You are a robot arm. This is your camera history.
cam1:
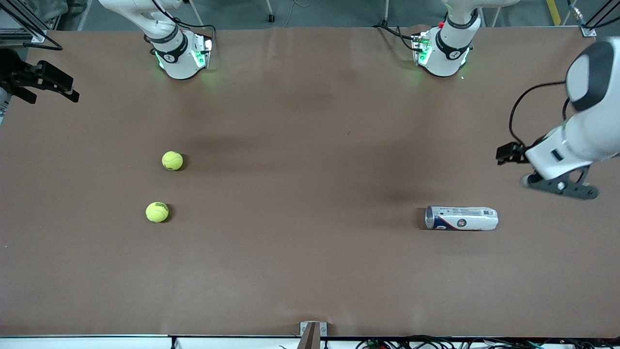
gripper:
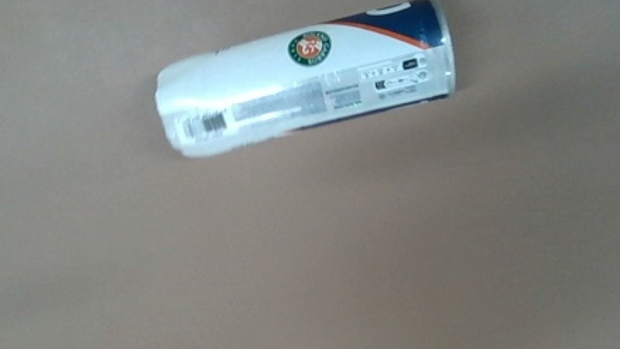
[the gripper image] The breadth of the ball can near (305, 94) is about 0.07m.
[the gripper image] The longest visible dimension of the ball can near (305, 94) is 0.21m.
